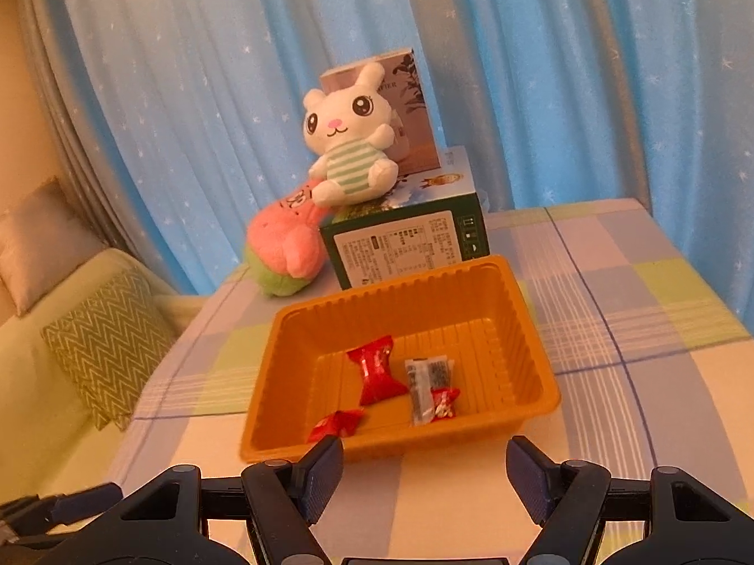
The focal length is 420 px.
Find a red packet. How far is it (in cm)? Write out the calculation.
Pixel: (371, 356)
Edges: (367, 343), (384, 399)
Span in the image = sqrt((384 - 367)**2 + (399 - 343)**2) = 59 px
Actual span ~ 6.2 cm
Distance from the camera = focal length * actual span / span in the image = 420 * 6.2 / 59 = 44.1 cm
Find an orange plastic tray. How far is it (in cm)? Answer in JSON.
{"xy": [468, 311], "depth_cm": 47.4}
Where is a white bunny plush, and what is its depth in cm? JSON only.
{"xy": [346, 124], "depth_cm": 46.4}
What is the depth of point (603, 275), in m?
0.503
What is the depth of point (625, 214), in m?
0.615
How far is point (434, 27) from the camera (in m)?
0.542
